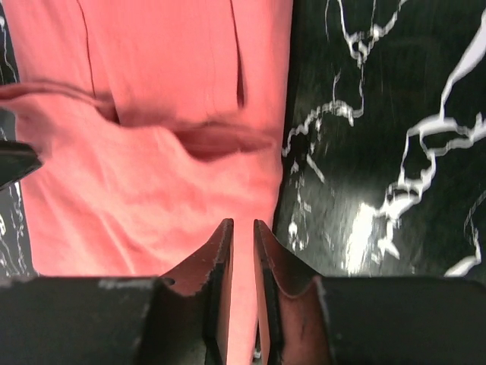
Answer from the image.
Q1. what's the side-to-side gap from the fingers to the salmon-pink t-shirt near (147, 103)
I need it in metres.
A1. 0.064 m to the left, approximately.

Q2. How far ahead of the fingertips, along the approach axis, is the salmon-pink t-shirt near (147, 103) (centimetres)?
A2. Approximately 9.0 cm.

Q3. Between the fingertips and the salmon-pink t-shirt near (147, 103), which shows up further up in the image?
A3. In the image, the salmon-pink t-shirt near (147, 103) appears further up.

